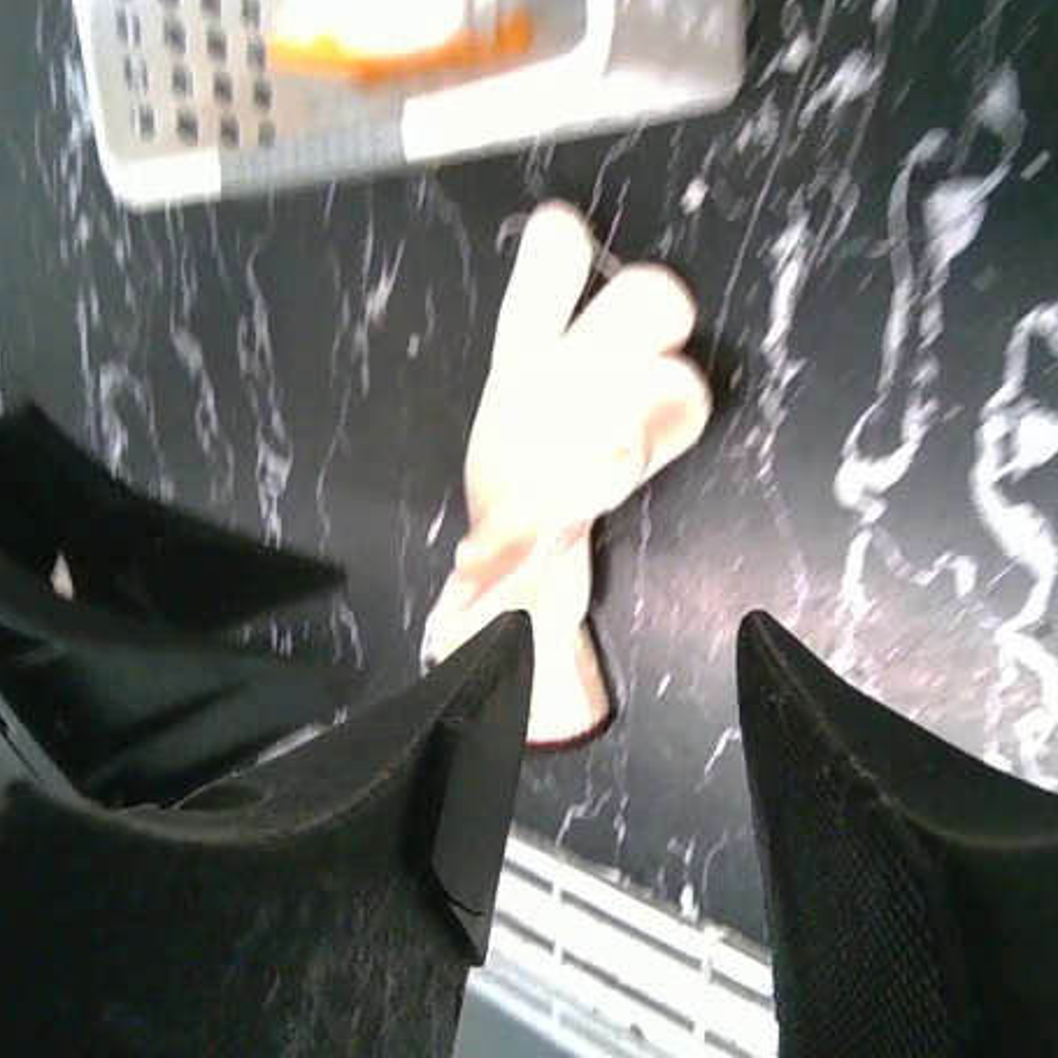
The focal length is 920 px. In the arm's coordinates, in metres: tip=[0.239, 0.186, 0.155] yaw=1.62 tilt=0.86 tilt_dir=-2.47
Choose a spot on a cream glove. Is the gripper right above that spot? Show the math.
Cream glove: pixel (594, 401)
Where the gripper would land: (913, 499)
Offset right in the picture ≈ -0.107 m
Offset up in the picture ≈ 0.024 m
Picture right, in the arm's axes = (cos(yaw), sin(yaw)) = (cos(1.62), sin(1.62)) = (-0.049, 0.999)
Picture up, in the arm's axes = (-sin(yaw), cos(yaw)) = (-0.999, -0.049)
Move = offset right * picture right + offset up * picture up = -0.107 * (-0.049, 0.999) + 0.024 * (-0.999, -0.049) = (-0.019, -0.108) m
Goal = tip + move = (0.239, 0.186) + (-0.019, -0.108) = (0.220, 0.078) m
Length of the move = sqrt((-0.019)^2 + (-0.108)^2) = 0.110 m
Lined up (within 0.02 m)? 0.110 >= 0.02, so no
